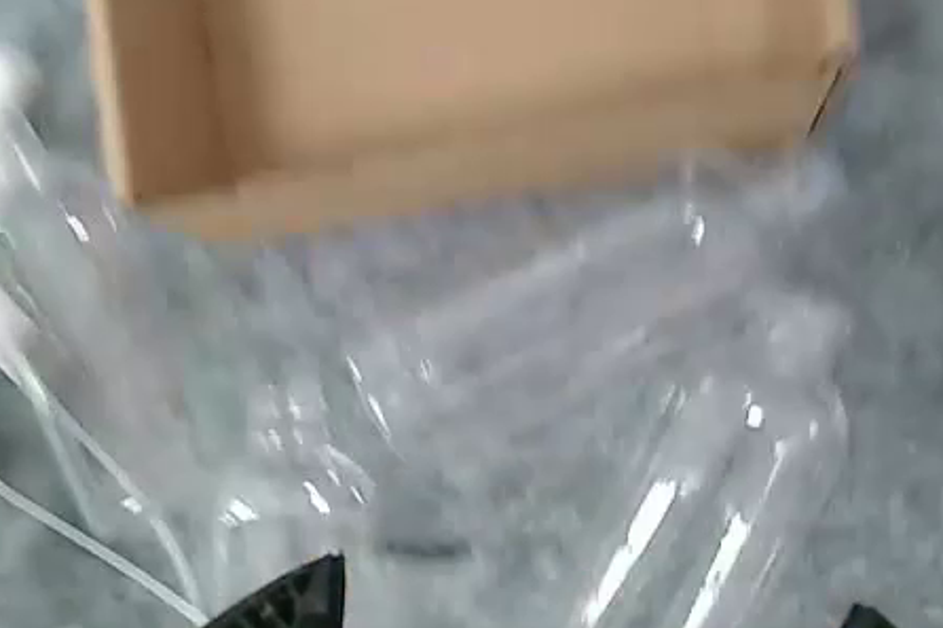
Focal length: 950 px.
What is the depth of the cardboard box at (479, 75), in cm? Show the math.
True span ≈ 16.5 cm
Opposite edges: (94, 75), (842, 75)
Span in pixels = 842 − 94 = 748 px
Distance = focal length × true span ÷ span in pixels = 950 × 16.5 ÷ 748 = 21.0 cm
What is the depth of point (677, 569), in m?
0.23
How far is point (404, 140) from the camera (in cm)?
26.3
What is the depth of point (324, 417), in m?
0.26
